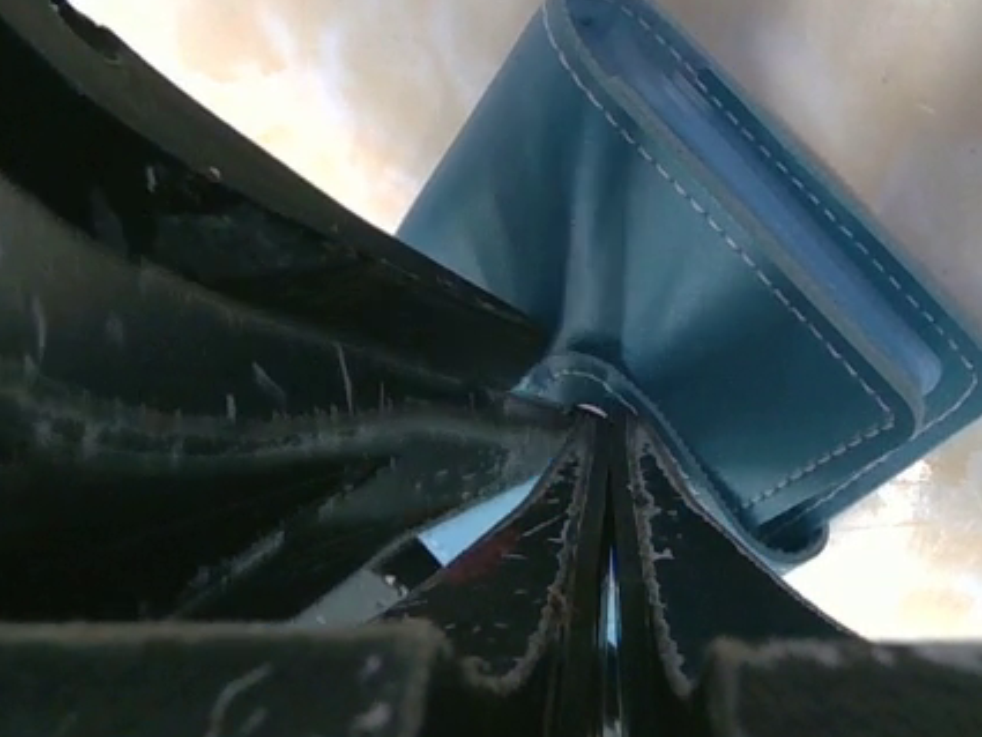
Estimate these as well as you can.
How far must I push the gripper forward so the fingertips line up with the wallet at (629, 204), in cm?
1.5
